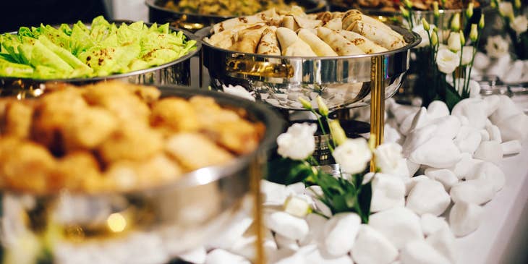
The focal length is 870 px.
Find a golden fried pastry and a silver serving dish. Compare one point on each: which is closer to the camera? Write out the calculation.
Golden fried pastry: pixel (196, 150), depth ≈ 100.2 cm
Silver serving dish: pixel (307, 74), depth ≈ 141.7 cm
Depths: 100.2 < 141.7
Answer: golden fried pastry
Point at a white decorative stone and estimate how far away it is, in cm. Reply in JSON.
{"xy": [397, 226], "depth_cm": 124.5}
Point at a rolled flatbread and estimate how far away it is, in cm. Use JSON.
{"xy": [377, 35], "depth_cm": 156.1}
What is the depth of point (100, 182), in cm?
95.7
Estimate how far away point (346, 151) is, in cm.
116.4
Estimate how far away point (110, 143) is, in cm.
98.3
